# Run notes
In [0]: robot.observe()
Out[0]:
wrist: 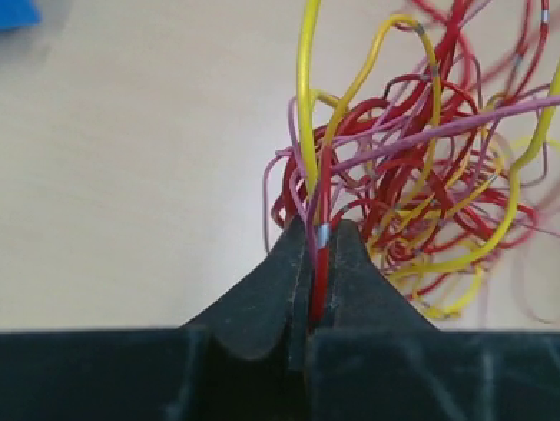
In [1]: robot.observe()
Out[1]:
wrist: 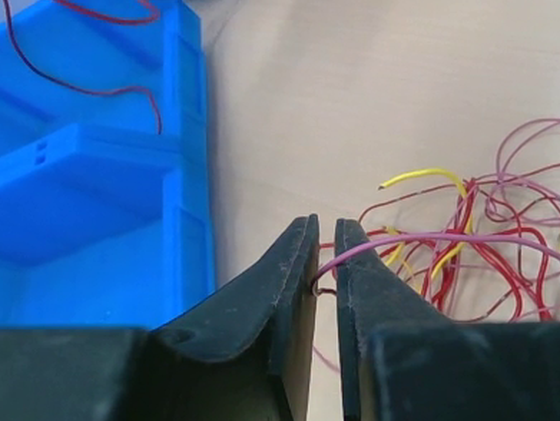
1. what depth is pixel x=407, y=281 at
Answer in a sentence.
The distance between the camera and pixel x=407, y=281 comes out to 0.096 m.
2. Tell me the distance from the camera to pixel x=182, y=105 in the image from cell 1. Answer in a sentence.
Relative to the camera, pixel x=182, y=105 in the image from cell 1 sits at a depth of 0.415 m.
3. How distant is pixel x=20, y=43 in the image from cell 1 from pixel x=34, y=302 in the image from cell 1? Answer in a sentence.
distance from pixel x=34, y=302 in the image from cell 1 to pixel x=20, y=43 in the image from cell 1 is roughly 0.216 m
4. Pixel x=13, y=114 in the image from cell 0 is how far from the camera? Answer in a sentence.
From the lens, pixel x=13, y=114 in the image from cell 0 is about 0.351 m away.
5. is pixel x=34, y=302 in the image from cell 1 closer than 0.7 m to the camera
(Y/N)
Y
